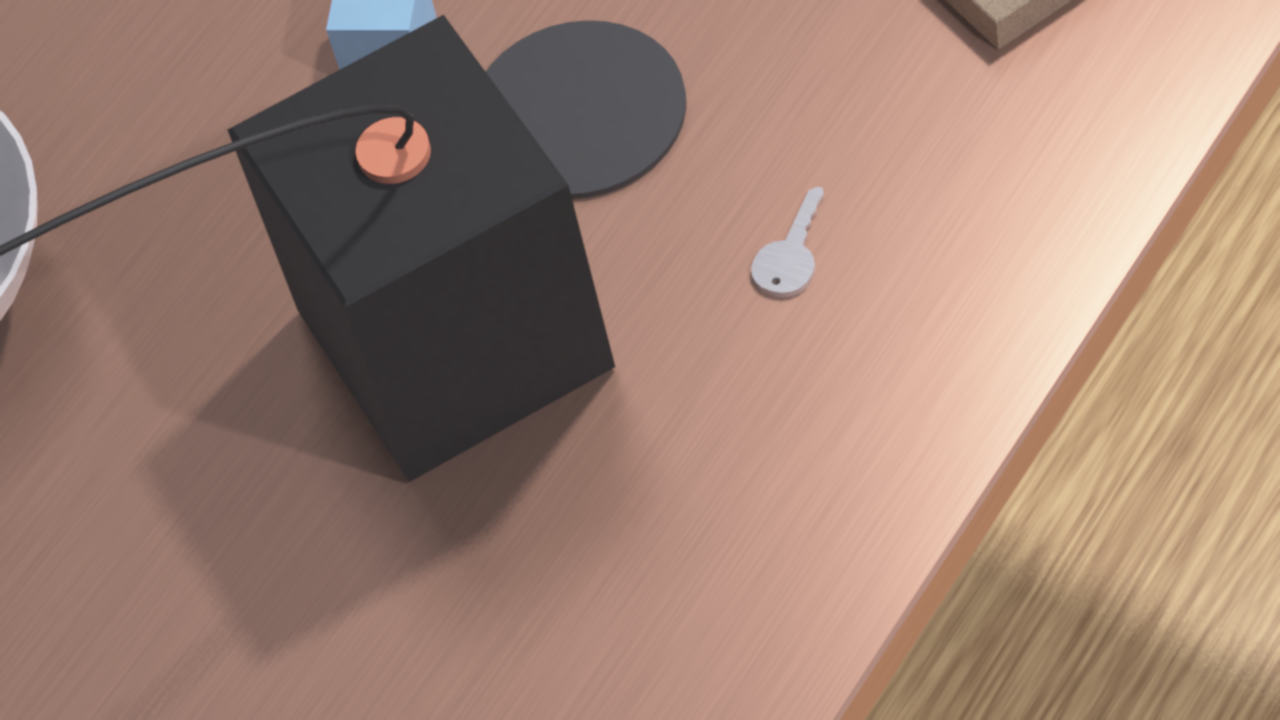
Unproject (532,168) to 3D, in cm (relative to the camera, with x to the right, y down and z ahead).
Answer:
(-4.3, -7.7, 139.5)

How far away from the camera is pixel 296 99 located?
4.696 ft

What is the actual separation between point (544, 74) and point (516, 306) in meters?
0.196

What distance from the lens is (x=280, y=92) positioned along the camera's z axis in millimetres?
1615

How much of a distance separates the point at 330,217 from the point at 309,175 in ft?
0.079

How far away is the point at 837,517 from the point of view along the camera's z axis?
57.00 inches

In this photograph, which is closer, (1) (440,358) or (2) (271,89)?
(1) (440,358)

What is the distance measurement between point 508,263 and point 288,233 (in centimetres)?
9.2

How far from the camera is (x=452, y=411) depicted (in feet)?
4.798

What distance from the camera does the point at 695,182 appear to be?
155.3 centimetres

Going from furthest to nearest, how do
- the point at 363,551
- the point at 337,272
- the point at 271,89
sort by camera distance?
the point at 271,89, the point at 363,551, the point at 337,272

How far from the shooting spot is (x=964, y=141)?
1546mm

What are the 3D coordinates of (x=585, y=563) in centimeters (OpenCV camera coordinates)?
(-2.3, 8.6, 145.2)

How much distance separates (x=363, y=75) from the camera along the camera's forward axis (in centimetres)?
143.3

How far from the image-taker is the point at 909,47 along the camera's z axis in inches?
62.16

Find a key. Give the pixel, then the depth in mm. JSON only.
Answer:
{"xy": [789, 255], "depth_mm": 1520}

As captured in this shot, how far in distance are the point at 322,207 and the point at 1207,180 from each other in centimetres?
40.6
